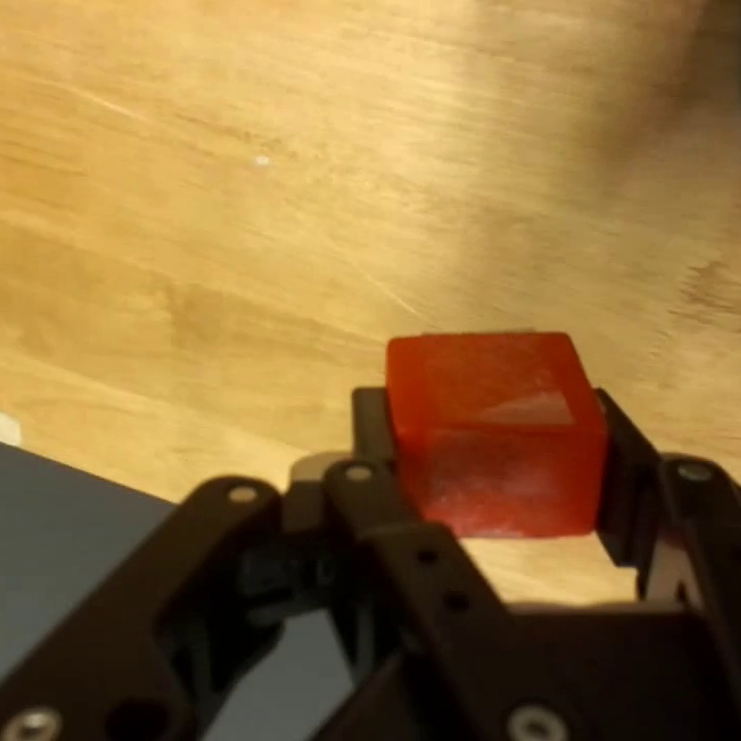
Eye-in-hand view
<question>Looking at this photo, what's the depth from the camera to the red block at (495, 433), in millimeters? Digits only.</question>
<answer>137</answer>
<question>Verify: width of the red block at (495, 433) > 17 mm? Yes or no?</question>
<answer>Yes.</answer>
